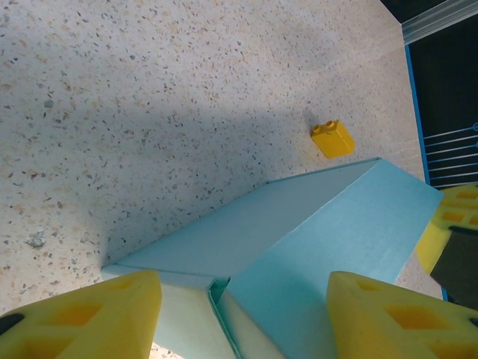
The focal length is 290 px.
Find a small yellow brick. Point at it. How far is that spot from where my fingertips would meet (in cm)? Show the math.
Where the fingertips would meet: pixel (242, 286), depth ≈ 9.3 cm
Small yellow brick: pixel (333, 139), depth ≈ 31.0 cm
Ahead = object depth - fingertip depth = 31.0 - 9.3 = 21.7 cm
Right of the fingertips ≈ 10.0 cm
Down from the fingertips ≈ -7.7 cm
Distance = √(ahead² + right² + down²) = √(21.7² + 10.0² + (-7.7)²) = 25.1 cm
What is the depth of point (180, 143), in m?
0.206
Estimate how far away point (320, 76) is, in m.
0.358
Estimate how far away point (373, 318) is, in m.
0.062
